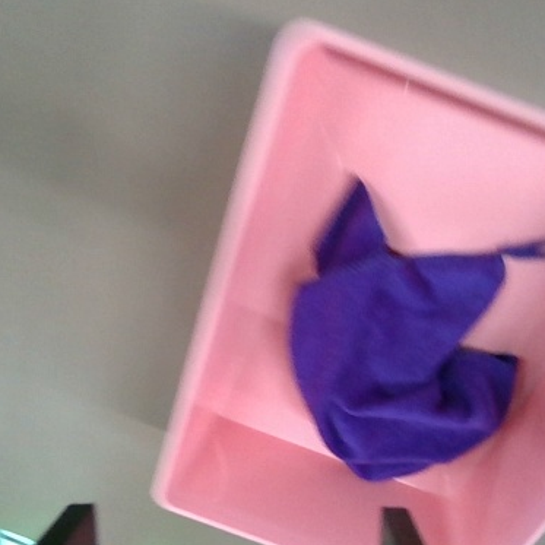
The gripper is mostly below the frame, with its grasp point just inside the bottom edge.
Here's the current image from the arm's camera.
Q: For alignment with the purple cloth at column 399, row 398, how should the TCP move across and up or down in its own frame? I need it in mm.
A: 97mm to the right, then 23mm down
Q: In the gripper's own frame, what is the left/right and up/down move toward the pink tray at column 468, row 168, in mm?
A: 128mm to the right, then 131mm up
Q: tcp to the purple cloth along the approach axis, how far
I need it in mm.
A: 236mm
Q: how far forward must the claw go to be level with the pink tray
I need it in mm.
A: 198mm
